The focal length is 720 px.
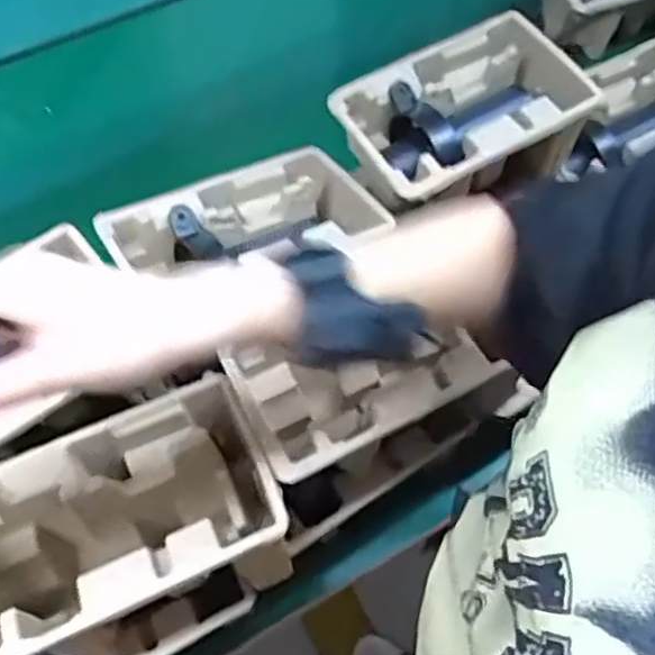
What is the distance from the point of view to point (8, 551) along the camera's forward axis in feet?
1.817

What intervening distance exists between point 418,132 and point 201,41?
0.734m

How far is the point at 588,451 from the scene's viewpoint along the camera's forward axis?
0.929ft

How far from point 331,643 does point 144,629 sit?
0.804m

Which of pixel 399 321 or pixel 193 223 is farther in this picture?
pixel 193 223

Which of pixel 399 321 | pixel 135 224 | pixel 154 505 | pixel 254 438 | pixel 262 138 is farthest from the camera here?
pixel 262 138

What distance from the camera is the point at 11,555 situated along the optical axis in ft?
1.815

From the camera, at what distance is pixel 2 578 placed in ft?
1.748

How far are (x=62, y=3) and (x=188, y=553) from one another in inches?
57.87

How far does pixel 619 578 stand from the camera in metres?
0.261

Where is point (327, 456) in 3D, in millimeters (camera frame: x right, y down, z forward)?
(0, 92, 510)

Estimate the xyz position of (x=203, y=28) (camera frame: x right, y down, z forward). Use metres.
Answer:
(-0.209, -0.508, 1.228)

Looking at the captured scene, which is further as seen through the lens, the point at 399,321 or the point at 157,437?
the point at 157,437

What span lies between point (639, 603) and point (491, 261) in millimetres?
207

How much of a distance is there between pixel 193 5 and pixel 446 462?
889 mm

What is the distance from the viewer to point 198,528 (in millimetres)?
491

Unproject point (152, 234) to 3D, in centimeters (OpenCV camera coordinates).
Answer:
(-15.2, -8.1, 63.2)

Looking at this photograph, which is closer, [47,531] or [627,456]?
[627,456]

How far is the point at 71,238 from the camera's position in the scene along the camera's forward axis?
0.611 metres

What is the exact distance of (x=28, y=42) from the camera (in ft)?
5.295

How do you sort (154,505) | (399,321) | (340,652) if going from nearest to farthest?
1. (399,321)
2. (154,505)
3. (340,652)

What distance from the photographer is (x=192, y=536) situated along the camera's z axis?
0.488m

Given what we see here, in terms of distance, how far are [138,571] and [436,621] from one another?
0.196 meters
